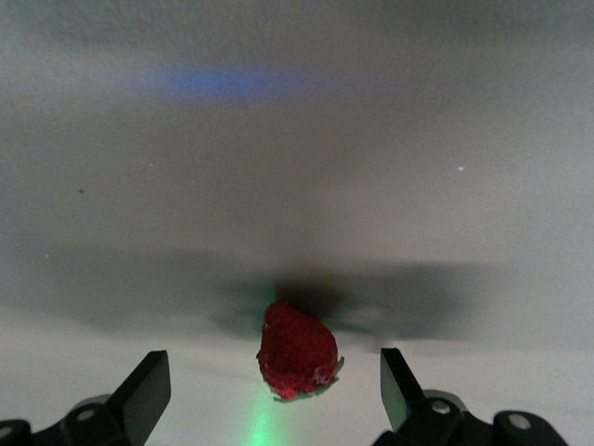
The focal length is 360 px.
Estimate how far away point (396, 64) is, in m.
0.073
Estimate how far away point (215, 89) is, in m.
0.082
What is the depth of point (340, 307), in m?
0.137
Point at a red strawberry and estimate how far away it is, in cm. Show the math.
Location: (298, 357)
Endpoints: (281, 302), (309, 392)
Size in the image = √((309 - 281)² + (392 - 302)²) = 94 px
True size ≈ 3.4 cm
Distance = focal length × true size / size in the image = 360 × 3.4 / 94 = 13.0 cm
